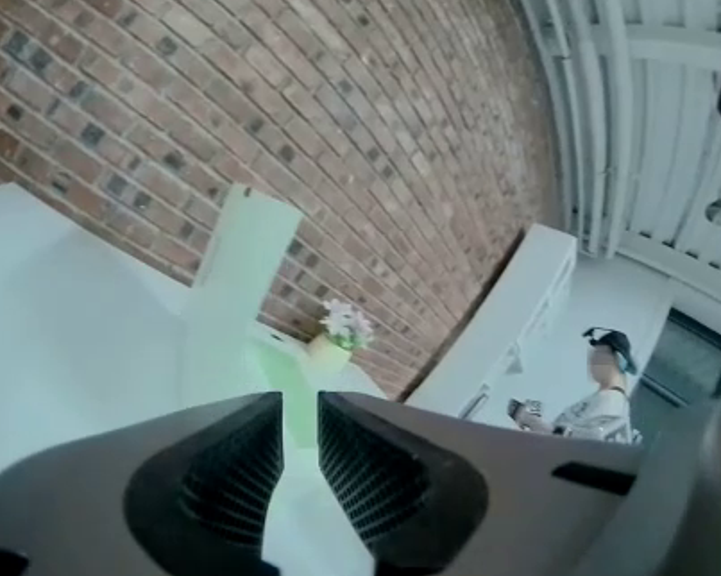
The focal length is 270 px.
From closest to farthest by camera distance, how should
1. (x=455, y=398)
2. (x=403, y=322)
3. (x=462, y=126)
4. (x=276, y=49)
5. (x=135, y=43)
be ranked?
(x=135, y=43), (x=276, y=49), (x=462, y=126), (x=403, y=322), (x=455, y=398)

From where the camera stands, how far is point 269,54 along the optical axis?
0.448 metres

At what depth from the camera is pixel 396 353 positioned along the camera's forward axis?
4.259 ft

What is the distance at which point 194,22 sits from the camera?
0.325 meters

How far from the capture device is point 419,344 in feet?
4.573

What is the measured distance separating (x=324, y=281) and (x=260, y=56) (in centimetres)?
64.0

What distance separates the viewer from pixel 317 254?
0.776 m

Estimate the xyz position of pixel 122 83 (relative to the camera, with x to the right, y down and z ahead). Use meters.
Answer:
(-0.449, -0.397, 0.307)

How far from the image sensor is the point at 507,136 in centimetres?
109.6

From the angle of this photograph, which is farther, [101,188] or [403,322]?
[403,322]

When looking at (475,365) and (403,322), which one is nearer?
(403,322)

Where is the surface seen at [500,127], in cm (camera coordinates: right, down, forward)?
(64.3, -68.2, 103.8)

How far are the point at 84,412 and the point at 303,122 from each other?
681 millimetres

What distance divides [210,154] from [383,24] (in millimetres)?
604

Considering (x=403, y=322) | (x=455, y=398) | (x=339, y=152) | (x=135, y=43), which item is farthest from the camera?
(x=455, y=398)

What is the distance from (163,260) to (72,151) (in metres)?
0.316

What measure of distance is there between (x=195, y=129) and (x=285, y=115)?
0.693ft

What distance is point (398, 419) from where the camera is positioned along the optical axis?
0.085 m

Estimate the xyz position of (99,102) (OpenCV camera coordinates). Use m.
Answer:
(-0.494, -0.356, 0.297)

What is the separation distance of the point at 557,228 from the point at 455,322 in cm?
138.1

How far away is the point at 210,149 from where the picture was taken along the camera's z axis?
0.478 metres

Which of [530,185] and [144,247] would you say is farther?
[530,185]

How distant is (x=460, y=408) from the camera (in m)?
1.316
